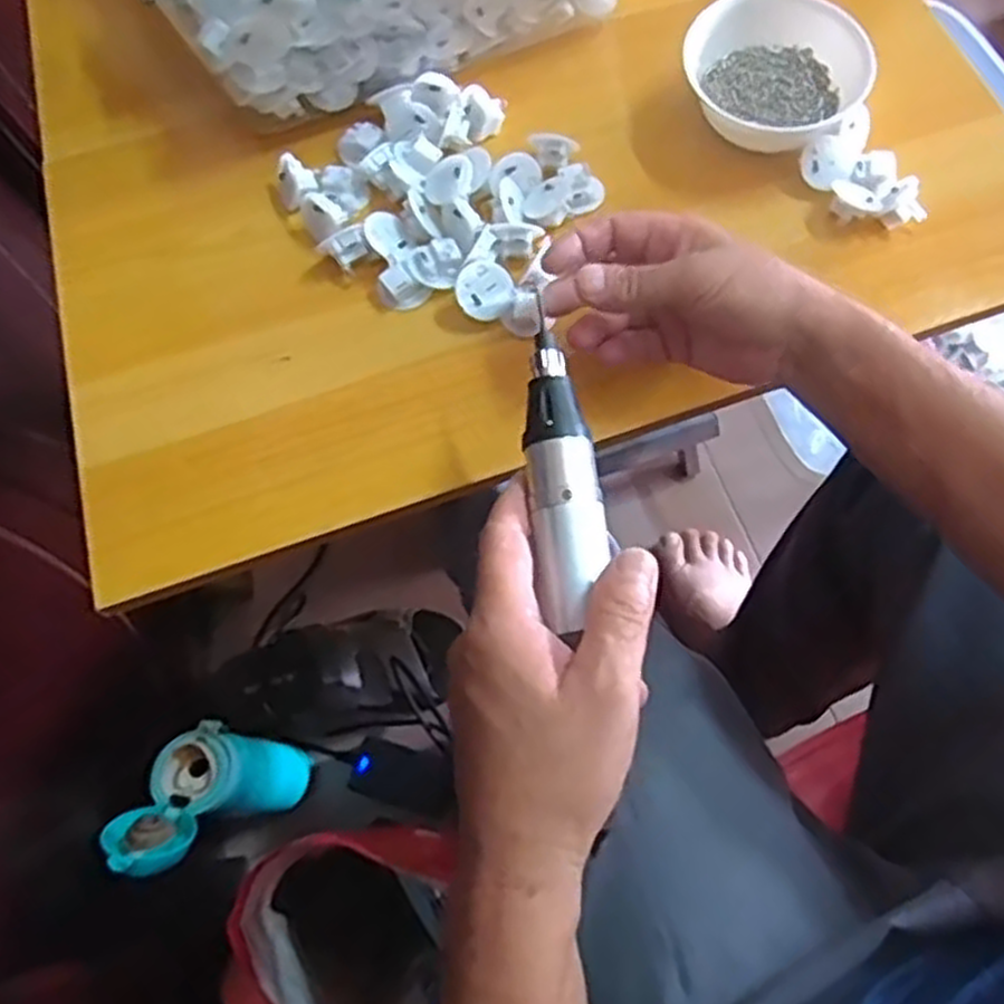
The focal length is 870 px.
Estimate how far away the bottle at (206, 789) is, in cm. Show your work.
Opposite edges: (102, 855), (309, 753)
Real size ≈ 19.7 cm
Size in pixels = √((309 - 102)² + (855 - 753)²) = 231 px
Distance = focal length × real size / size in pixels = 870 × 19.7 / 231 = 74.2 cm
